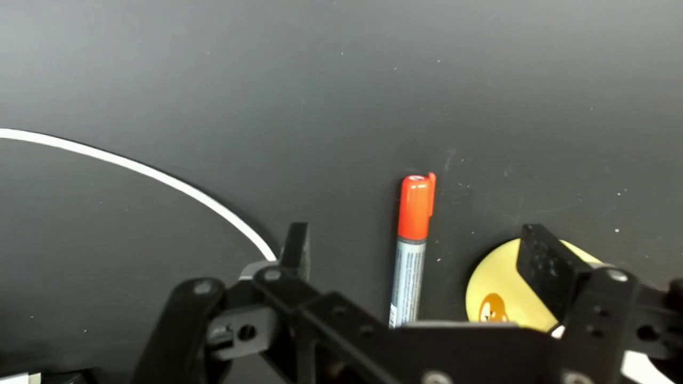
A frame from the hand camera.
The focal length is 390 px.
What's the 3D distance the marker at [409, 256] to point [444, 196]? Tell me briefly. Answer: approx 0.044 m
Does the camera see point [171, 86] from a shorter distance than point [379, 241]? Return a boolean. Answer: true
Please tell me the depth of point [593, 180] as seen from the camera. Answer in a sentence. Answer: Point [593, 180] sits about 0.251 m away.
